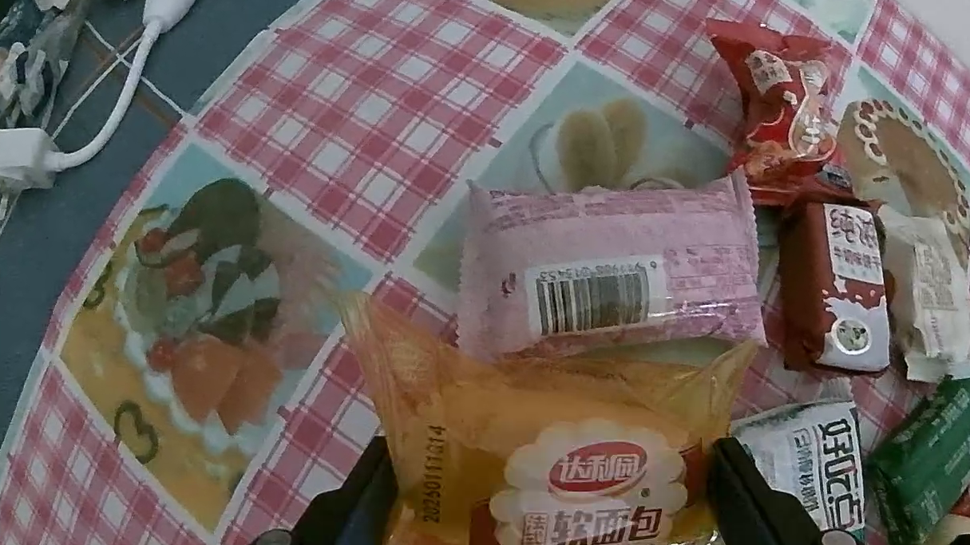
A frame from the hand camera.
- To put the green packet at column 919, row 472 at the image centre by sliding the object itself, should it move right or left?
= left
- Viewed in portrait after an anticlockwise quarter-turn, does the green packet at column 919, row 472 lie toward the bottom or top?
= top
